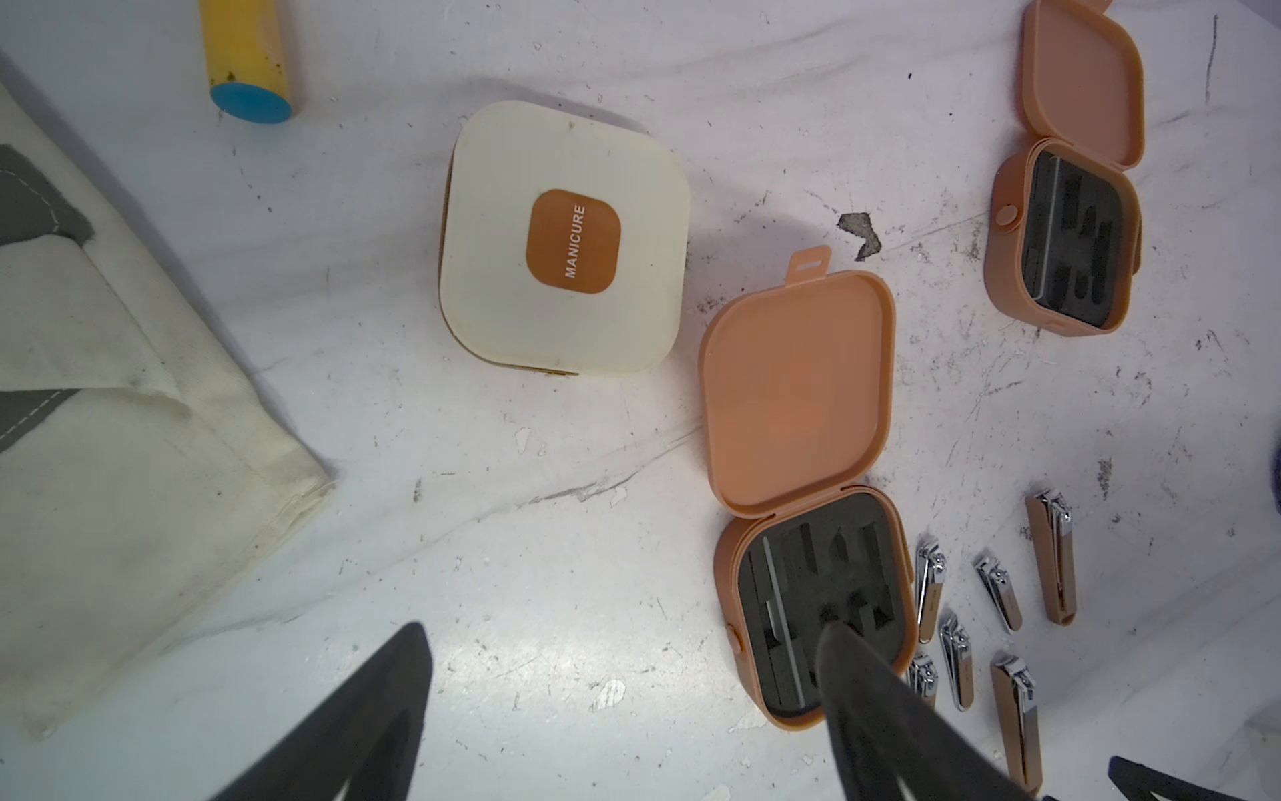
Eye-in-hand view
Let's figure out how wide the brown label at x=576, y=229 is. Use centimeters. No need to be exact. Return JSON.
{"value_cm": 4}
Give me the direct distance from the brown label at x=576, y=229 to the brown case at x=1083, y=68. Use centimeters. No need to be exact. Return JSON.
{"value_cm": 38}
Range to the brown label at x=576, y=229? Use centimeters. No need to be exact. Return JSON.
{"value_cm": 20}
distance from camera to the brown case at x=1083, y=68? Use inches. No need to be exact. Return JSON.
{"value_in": 12}
